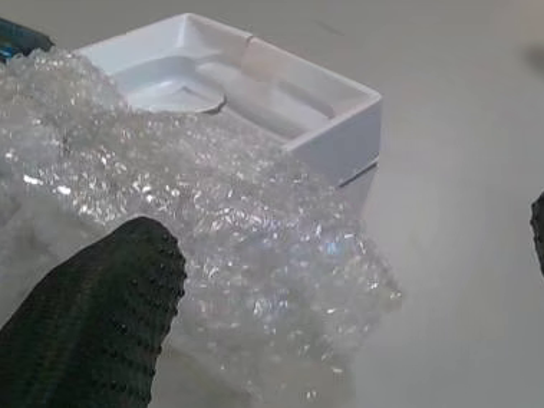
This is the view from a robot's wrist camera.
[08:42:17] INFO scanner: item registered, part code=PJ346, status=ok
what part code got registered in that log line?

the part code registered was PJ346.

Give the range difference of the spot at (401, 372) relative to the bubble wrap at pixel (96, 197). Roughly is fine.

5 cm

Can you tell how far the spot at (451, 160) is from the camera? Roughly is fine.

27 cm

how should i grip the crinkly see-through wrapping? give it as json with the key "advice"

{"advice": "pinch a loose fold gently and lift slowly, since it's soft and could snag on things nearby"}

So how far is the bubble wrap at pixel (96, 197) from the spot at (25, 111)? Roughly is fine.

4 cm

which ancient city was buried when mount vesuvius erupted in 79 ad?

pompeii was buried by the eruption, along with nearby herculaneum.

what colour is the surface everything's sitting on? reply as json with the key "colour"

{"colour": "grey"}

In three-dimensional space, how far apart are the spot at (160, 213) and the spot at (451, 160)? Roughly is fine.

18 cm

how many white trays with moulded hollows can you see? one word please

one

